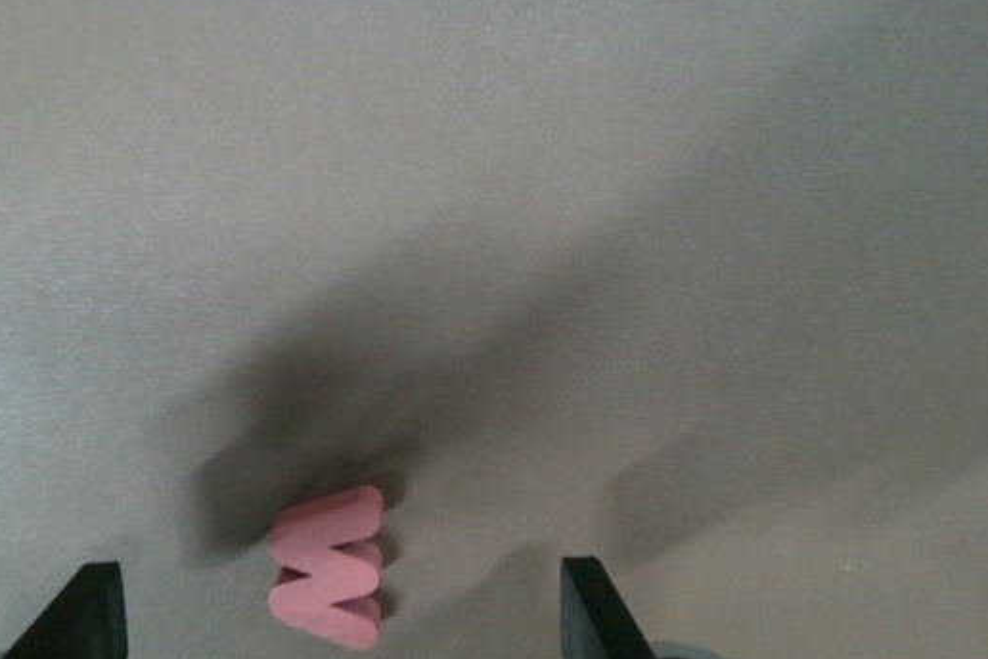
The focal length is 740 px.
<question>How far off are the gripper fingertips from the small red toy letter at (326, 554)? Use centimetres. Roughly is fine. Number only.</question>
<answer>1</answer>
